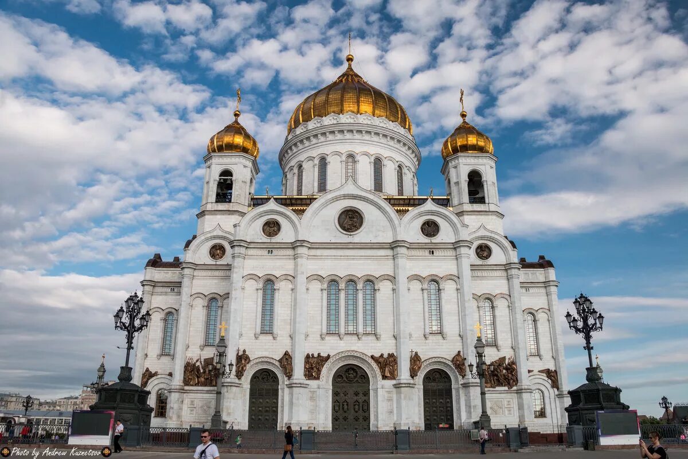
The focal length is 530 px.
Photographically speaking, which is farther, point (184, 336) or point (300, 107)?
point (300, 107)

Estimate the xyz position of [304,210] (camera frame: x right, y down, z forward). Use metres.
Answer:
(-2.32, -1.12, 30.56)

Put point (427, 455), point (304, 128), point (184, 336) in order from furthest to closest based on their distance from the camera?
point (304, 128) → point (184, 336) → point (427, 455)

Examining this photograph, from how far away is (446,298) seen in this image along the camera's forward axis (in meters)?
27.8

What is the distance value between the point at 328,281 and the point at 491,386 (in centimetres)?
992

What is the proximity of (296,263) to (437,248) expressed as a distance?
774 cm

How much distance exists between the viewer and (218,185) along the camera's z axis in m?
32.5

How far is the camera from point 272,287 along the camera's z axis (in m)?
28.0

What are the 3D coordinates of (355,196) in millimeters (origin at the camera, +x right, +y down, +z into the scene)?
(627, -1850, 29484)

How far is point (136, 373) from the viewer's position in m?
28.1

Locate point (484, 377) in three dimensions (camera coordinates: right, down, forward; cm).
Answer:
(637, 674, 2388)

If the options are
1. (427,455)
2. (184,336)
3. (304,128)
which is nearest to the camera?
(427,455)

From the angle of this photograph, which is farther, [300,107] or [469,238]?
[300,107]

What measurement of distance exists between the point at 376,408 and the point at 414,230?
9.65 meters

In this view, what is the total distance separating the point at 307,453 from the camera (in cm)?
1820

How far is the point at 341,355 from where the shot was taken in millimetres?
26328

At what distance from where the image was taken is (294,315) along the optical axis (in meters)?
26.9

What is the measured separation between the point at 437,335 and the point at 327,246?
7457 mm

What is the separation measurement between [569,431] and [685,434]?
4.60 m

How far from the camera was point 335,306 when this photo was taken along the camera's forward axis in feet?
90.7

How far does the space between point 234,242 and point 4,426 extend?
1274cm

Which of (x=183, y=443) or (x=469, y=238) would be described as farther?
(x=469, y=238)

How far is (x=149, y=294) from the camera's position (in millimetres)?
30203
